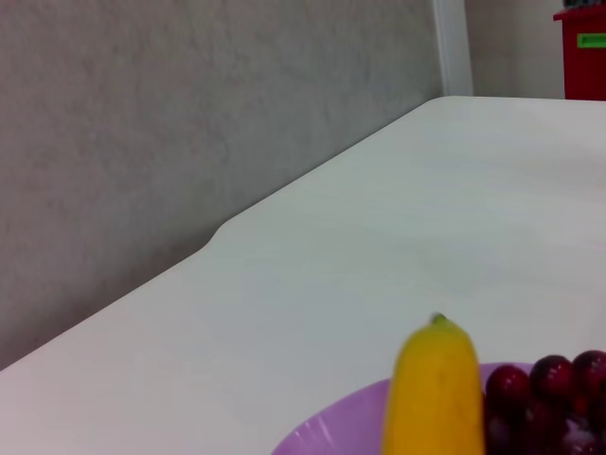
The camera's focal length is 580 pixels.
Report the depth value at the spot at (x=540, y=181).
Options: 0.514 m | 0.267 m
0.514 m
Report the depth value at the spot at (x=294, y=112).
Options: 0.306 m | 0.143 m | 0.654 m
0.654 m
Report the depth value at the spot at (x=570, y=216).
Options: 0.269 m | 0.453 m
0.453 m
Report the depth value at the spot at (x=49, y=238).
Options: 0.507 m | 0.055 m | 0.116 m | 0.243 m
0.507 m
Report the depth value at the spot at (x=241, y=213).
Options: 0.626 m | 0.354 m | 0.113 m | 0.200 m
0.626 m
